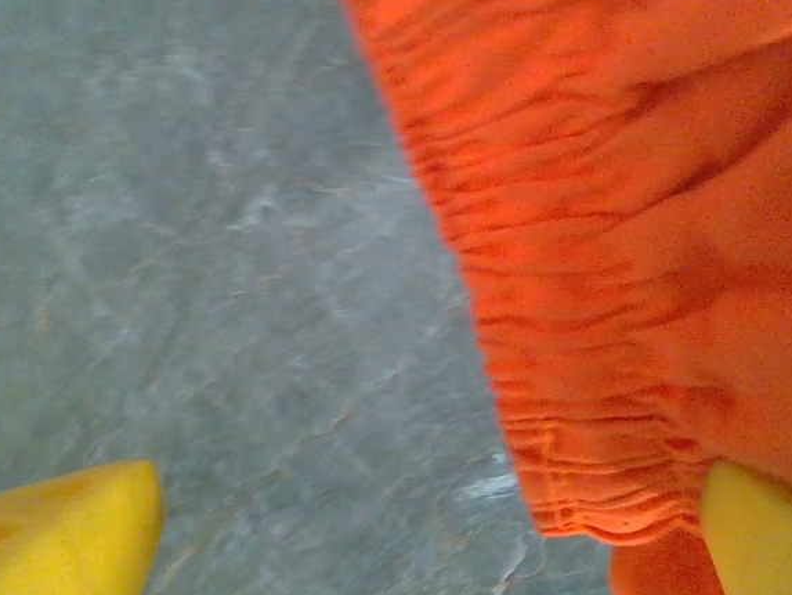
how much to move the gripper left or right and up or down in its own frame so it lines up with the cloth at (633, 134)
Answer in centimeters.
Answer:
Right 5.5 cm, then up 4.4 cm.
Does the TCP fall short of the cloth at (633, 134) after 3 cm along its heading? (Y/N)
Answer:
Y.
